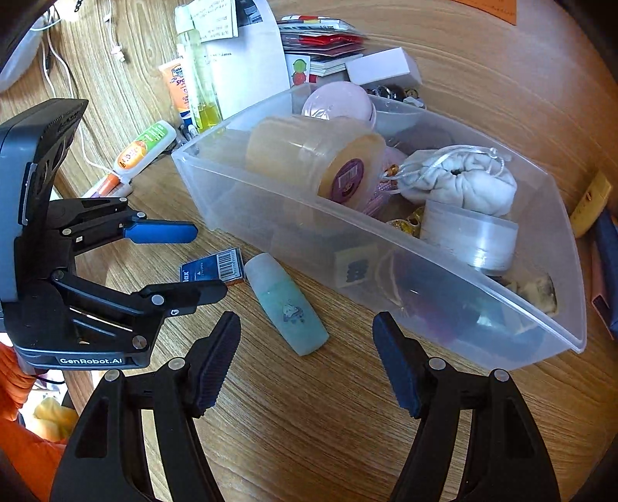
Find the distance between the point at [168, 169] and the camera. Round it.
26 cm
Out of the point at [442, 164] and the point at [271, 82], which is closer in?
The point at [442, 164]
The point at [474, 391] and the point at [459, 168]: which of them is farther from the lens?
The point at [459, 168]
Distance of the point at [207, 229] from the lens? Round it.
19 cm
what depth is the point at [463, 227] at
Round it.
11 cm
